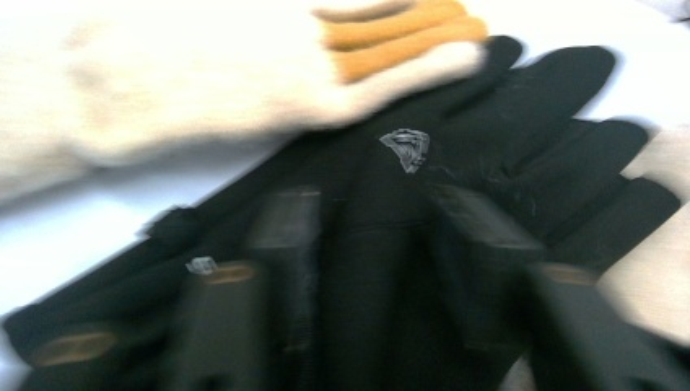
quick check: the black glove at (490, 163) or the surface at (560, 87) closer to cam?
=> black glove at (490, 163)
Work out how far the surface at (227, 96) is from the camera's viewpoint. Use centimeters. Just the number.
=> 10
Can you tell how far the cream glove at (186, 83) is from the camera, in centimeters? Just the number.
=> 10
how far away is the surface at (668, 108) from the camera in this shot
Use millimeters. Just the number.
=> 156
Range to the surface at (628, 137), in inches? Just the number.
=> 5
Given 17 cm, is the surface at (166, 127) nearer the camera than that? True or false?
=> true
